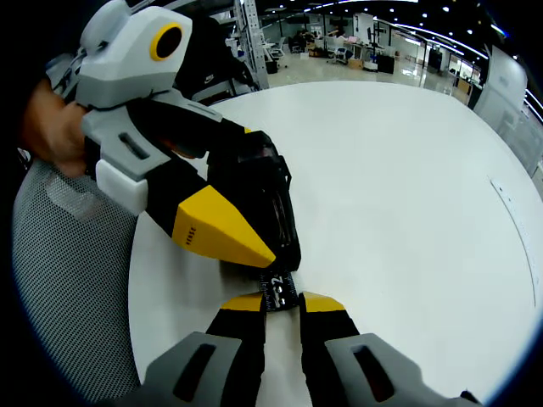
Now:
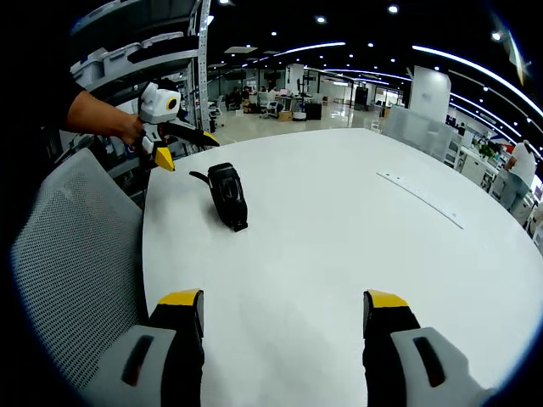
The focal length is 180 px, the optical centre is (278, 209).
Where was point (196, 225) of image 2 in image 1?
hidden
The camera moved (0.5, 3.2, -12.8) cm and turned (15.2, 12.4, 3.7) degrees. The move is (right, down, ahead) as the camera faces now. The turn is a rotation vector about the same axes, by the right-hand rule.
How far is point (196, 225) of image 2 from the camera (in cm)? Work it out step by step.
Match in image 1: hidden, so can't triangulate
Depth by eye ≈ 27.6 cm
